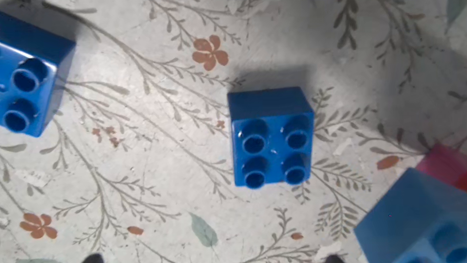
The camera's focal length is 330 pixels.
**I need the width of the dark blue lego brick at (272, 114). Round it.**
about 3 centimetres

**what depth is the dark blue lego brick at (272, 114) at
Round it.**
about 12 centimetres

